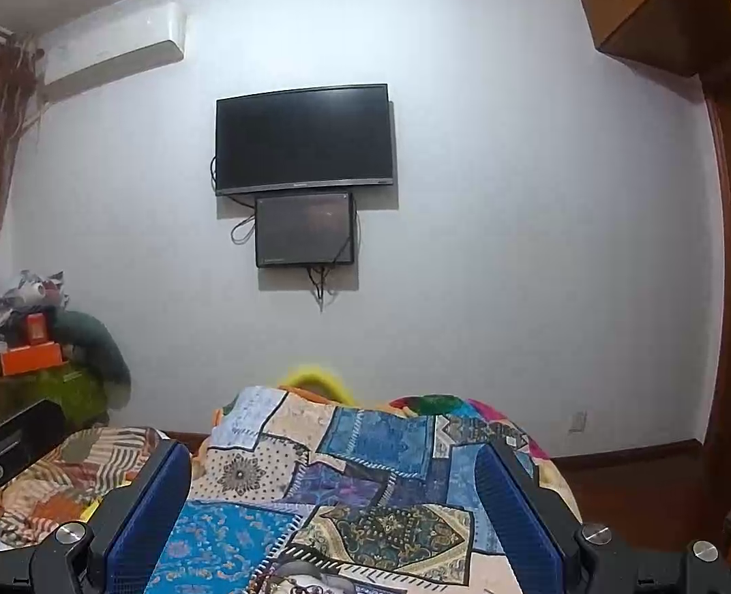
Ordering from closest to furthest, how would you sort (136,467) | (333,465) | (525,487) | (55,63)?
(525,487)
(333,465)
(136,467)
(55,63)

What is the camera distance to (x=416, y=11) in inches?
63.00

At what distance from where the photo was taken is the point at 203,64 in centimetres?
164.7

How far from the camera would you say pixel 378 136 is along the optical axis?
1.586 meters

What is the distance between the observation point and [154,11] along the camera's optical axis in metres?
1.495

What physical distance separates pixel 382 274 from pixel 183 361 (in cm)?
94.9

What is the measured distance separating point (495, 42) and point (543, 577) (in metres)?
2.032

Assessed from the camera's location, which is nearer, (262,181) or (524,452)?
(524,452)

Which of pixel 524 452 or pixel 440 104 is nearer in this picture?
pixel 524 452

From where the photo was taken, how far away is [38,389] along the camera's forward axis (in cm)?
128.4

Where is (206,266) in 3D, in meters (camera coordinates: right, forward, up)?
(-0.671, 1.707, 0.137)

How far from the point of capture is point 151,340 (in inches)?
68.22

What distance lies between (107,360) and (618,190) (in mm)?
2414

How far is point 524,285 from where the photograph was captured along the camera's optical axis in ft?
5.478

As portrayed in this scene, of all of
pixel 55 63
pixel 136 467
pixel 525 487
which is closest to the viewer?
pixel 525 487

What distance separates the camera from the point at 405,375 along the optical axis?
1715 mm

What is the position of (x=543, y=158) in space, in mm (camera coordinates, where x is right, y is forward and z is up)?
(767, 1628, 602)

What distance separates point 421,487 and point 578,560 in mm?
785

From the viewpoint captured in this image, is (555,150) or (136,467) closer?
(136,467)

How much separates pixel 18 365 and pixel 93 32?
168.5 cm

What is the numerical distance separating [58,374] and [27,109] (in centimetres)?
159.4

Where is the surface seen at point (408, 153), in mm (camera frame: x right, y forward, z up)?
(182, 1651, 589)

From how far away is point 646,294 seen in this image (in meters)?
1.648
